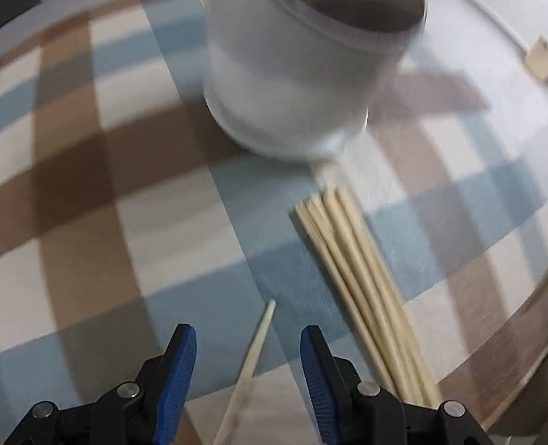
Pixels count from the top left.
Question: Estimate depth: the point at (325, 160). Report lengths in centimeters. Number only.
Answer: 20

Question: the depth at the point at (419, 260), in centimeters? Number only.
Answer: 18

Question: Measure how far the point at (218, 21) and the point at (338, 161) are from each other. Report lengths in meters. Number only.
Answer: 0.12

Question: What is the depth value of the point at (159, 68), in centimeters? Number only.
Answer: 21

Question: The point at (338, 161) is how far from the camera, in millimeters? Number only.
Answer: 200

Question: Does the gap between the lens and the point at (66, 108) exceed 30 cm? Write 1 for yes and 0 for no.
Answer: 0

